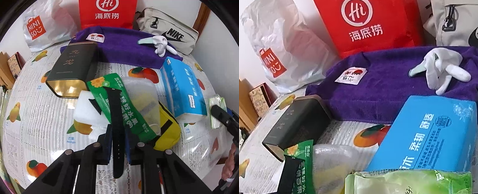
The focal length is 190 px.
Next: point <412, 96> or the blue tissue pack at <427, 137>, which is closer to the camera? the blue tissue pack at <427, 137>
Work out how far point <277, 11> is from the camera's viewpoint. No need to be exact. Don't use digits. four hundred fifty-four millimetres
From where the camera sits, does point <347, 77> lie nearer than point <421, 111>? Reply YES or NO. NO
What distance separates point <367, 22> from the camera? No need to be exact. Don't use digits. four hundred fifty-two millimetres
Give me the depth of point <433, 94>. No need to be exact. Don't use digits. three hundred five millimetres
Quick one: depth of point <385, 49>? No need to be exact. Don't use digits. four hundred seventy-one millimetres
